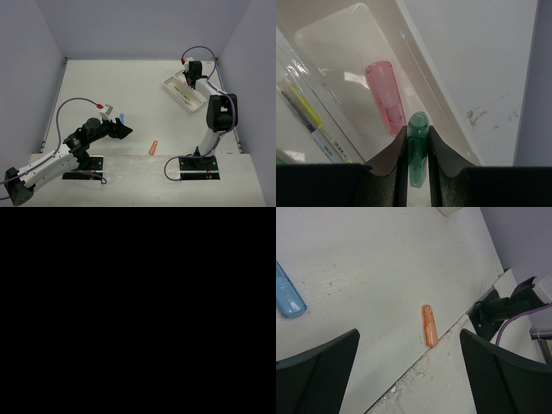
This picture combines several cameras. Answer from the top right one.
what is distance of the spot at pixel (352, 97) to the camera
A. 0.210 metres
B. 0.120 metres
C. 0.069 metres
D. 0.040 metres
A
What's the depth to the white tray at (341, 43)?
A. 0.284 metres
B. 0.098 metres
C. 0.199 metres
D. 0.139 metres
C
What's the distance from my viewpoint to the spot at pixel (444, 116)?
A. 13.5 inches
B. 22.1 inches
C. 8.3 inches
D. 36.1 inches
C
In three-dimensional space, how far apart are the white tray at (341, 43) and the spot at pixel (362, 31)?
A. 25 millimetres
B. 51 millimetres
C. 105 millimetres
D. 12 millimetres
A
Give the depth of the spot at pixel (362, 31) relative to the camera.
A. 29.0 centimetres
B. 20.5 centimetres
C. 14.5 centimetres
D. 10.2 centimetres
B
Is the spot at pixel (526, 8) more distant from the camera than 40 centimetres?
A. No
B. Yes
A
